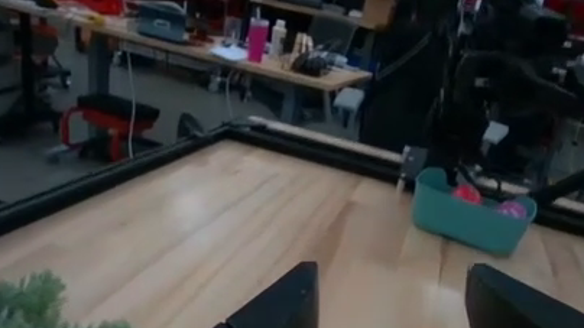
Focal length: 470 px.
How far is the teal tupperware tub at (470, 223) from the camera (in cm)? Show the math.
True span ≈ 14.1 cm
Edges: (414, 194), (524, 230)
Apparent span = √((524 - 414)² + (230 - 194)²) = 116 px
Depth = focal length × true span / apparent span = 470 × 14.1 / 116 = 57.1 cm
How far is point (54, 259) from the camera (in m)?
0.399
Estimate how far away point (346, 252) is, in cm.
52.3
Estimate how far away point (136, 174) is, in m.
0.590
